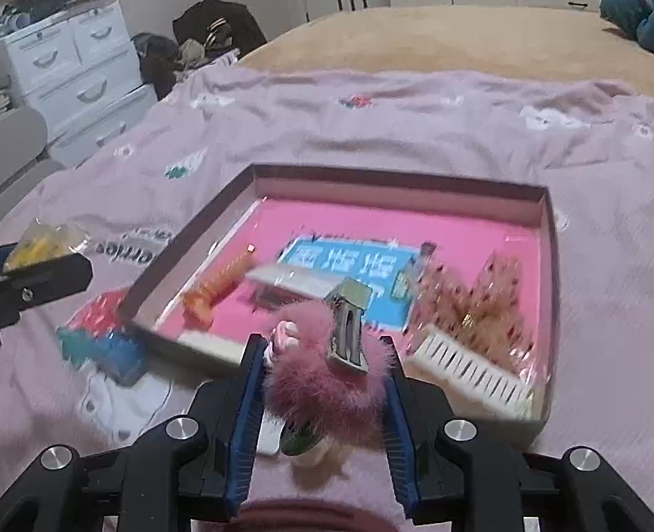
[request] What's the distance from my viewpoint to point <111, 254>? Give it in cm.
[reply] ~42.2 centimeters.
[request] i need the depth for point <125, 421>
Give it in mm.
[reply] ~260 millimeters.
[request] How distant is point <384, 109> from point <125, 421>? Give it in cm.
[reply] ~50.6 centimeters.
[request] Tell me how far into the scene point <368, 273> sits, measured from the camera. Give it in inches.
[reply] ~13.3 inches.
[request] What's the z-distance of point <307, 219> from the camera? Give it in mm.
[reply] ~412 millimeters.
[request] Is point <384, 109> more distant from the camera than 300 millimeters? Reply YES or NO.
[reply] YES.
